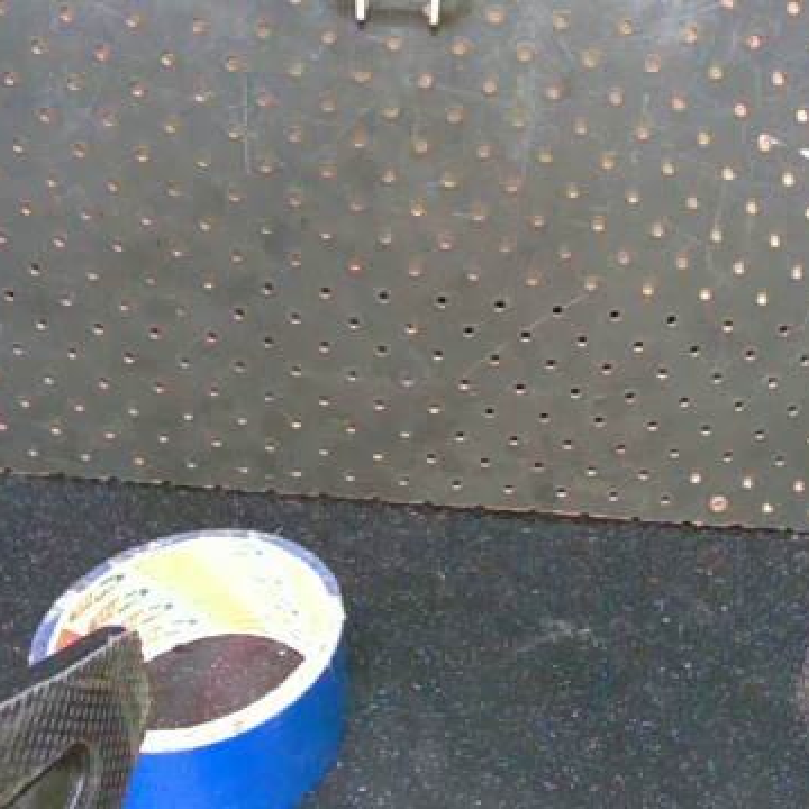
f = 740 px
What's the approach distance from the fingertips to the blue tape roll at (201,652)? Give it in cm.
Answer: About 12.8 centimeters.
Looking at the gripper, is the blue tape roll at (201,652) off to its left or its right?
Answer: Hmm, left.
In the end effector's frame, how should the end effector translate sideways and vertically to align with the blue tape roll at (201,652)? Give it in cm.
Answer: Go 10.8 centimeters to the left and 14.0 centimeters down.
